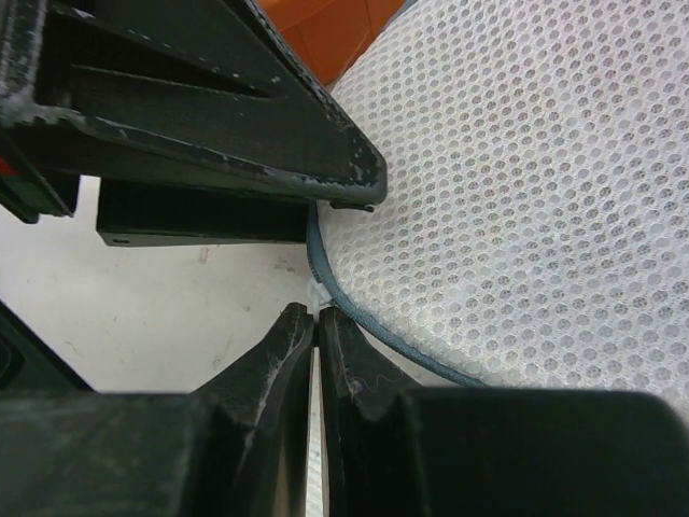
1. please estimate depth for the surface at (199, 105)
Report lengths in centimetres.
10.4 centimetres
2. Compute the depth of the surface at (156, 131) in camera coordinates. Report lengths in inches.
3.9 inches
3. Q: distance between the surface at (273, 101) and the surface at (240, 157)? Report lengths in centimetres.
1.7 centimetres
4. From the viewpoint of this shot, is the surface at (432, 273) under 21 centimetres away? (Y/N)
Y
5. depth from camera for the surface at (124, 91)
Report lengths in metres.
0.099 metres
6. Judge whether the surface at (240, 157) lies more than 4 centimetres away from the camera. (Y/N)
Y
